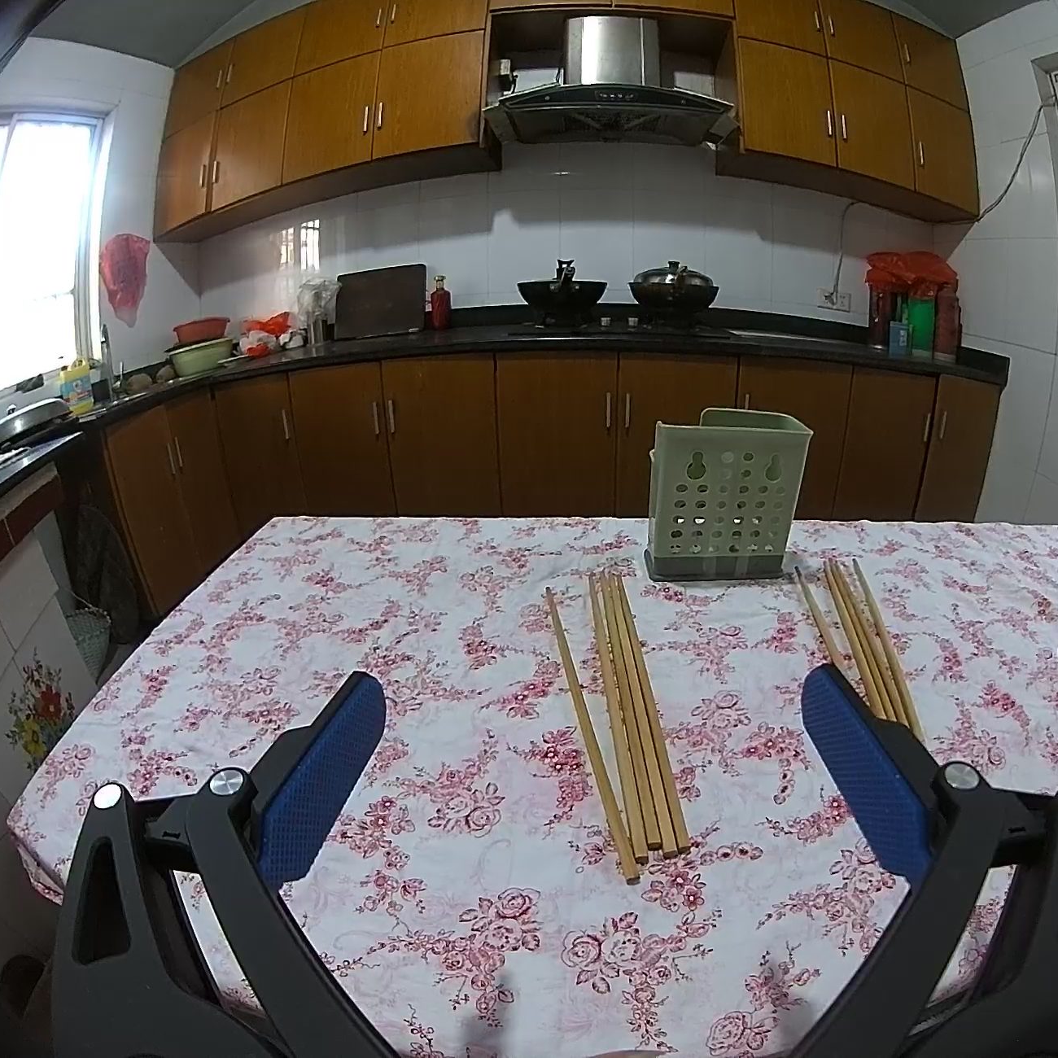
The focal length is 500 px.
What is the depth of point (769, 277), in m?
1.856
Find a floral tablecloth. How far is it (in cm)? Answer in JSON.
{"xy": [434, 896], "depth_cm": 18.1}
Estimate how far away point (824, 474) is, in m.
1.636
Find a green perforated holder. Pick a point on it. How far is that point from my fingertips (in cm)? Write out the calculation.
Where the fingertips would meet: pixel (593, 660), depth ≈ 13.1 cm
Green perforated holder: pixel (727, 497), depth ≈ 41.7 cm
Forward = object depth - fingertip depth = 41.7 - 13.1 = 28.6 cm
Right of the fingertips ≈ 11.3 cm
Down from the fingertips ≈ -6.1 cm
Distance = √(forward² + right² + down²) = √(28.6² + 11.3² + (-6.1)²) = 31.4 cm
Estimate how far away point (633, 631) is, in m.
0.375
